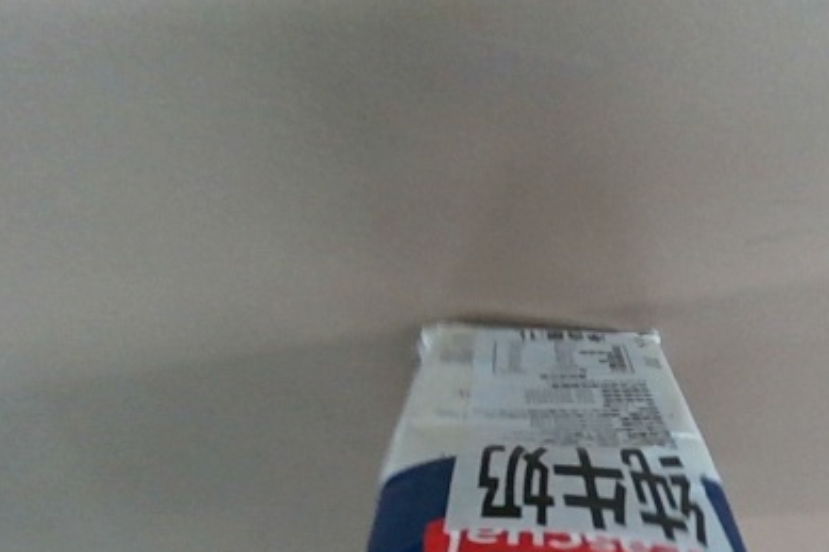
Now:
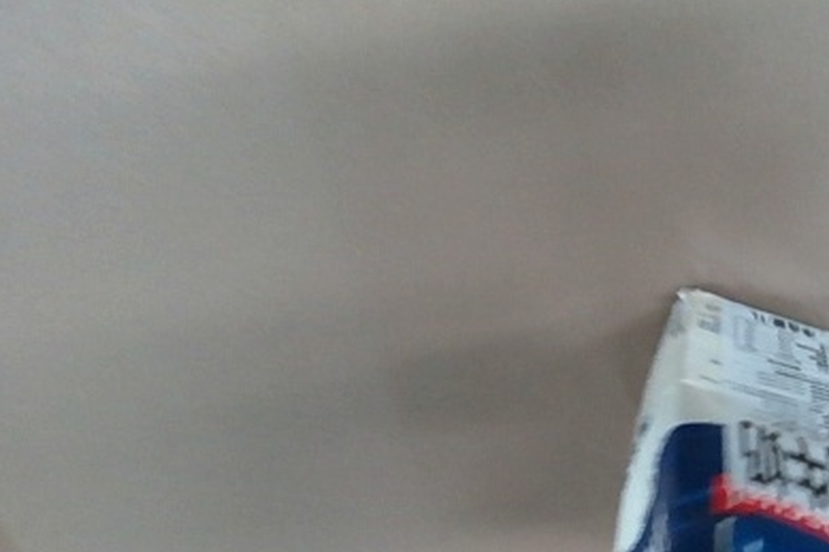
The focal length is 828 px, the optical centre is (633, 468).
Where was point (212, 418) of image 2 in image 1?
out of view
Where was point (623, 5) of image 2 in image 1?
out of view
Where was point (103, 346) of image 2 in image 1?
out of view
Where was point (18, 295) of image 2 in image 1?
out of view
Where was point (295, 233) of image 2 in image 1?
out of view
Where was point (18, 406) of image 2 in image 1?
out of view
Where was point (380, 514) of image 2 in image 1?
out of view
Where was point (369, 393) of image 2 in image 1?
[21, 432]
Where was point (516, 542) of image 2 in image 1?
out of view
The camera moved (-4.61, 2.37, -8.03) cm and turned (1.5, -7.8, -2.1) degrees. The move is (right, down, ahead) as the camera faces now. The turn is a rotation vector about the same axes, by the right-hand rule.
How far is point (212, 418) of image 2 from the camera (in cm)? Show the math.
In image 1: out of view, so can't triangulate
Depth ≈ 40.4 cm
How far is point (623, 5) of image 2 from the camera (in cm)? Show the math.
In image 1: out of view, so can't triangulate
Depth ≈ 29.2 cm
